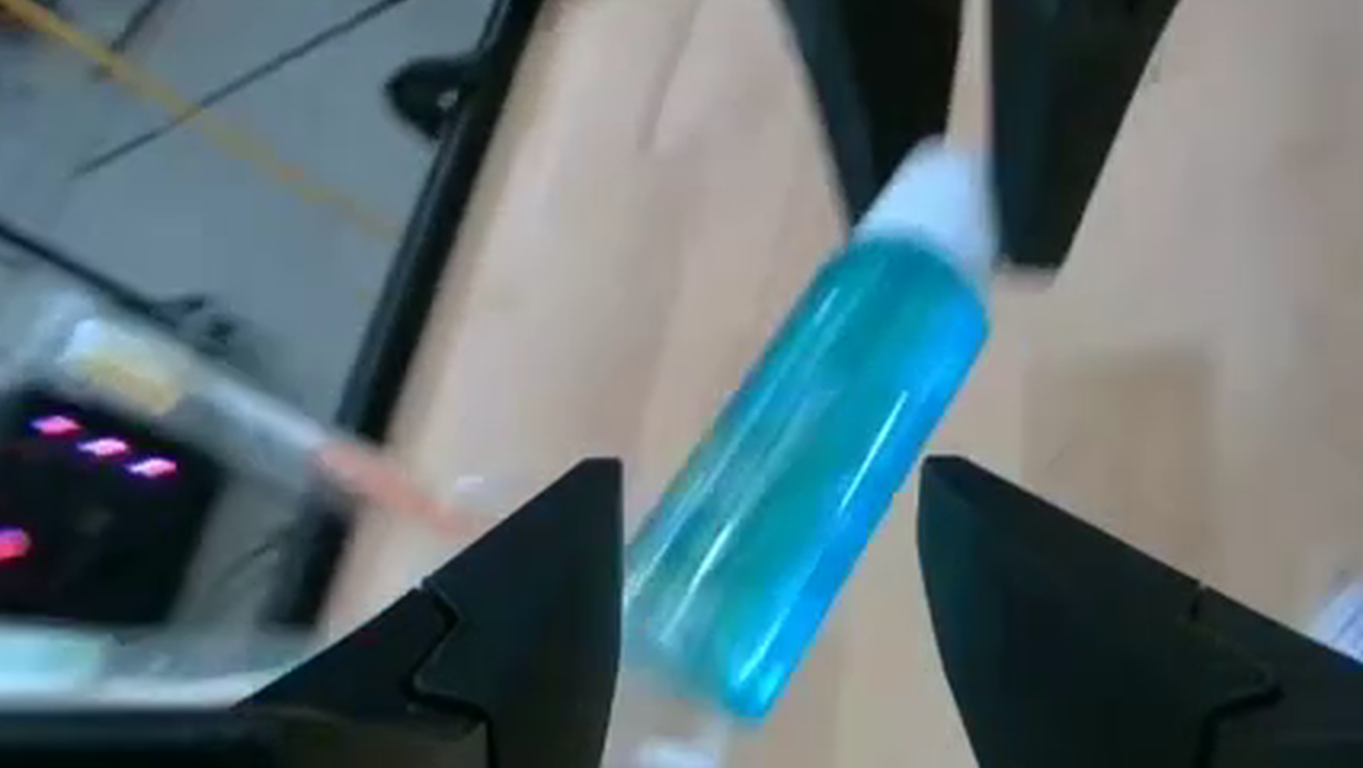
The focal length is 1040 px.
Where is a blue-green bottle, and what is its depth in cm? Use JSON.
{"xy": [750, 539], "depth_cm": 12.1}
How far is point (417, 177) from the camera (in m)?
2.51
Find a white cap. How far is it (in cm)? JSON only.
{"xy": [929, 209], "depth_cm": 15.0}
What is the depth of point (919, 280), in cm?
14.1
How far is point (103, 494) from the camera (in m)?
2.25
